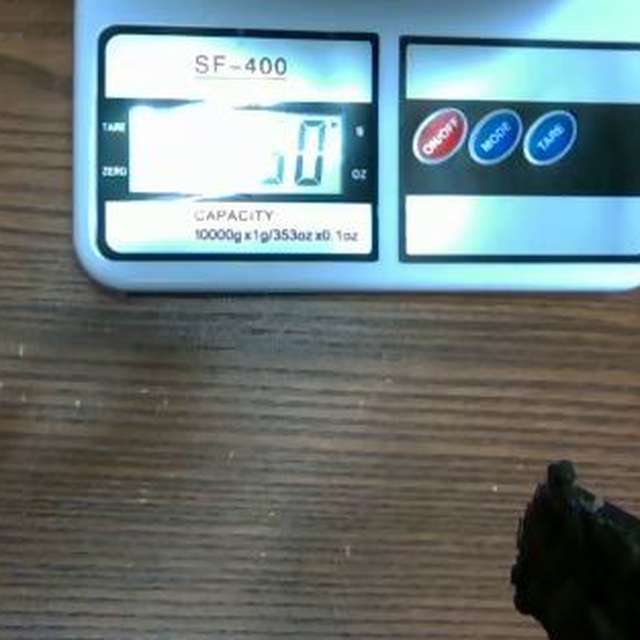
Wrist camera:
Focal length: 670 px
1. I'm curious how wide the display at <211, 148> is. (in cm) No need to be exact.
2 centimeters
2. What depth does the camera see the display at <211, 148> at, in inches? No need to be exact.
6 inches
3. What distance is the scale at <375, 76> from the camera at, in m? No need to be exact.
0.16 meters
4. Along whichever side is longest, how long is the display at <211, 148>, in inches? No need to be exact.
2 inches
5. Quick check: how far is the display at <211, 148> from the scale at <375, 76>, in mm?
44 millimeters
